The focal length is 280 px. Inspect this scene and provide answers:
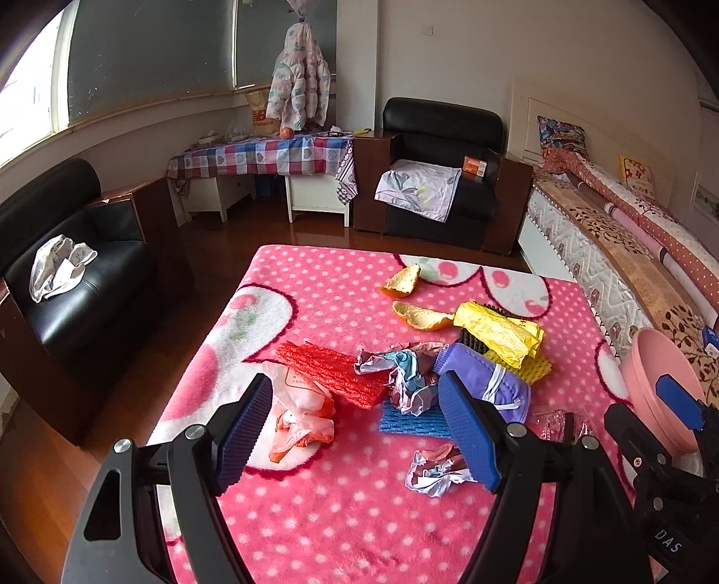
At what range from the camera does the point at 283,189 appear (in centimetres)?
194.0

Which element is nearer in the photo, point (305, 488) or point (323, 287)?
point (305, 488)

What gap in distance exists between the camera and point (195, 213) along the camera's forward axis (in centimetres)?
176.4

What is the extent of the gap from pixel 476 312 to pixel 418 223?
119.9cm

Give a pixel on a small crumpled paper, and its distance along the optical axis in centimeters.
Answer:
(434,470), 17.8 centimeters

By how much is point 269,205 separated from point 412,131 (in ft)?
3.674

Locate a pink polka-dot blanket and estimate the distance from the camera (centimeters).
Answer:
(342, 517), 15.1 centimeters

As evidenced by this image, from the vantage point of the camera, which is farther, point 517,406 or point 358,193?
point 358,193

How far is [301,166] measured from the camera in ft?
4.330

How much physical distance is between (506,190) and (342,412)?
1339mm

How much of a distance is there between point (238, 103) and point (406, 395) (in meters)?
2.540

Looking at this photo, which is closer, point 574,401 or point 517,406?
point 517,406

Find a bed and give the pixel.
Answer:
[629, 234]

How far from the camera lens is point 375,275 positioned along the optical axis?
1.175ft

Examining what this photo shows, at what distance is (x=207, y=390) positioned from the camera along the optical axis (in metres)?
0.220

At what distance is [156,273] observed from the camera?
2.763 feet

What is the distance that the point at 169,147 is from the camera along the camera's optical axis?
131.4 cm

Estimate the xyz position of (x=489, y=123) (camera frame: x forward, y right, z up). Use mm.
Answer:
(1351, 843, 1160)

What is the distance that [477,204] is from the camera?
3.937 feet

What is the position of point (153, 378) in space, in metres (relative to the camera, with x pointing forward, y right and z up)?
(0.742, -0.704, -0.253)
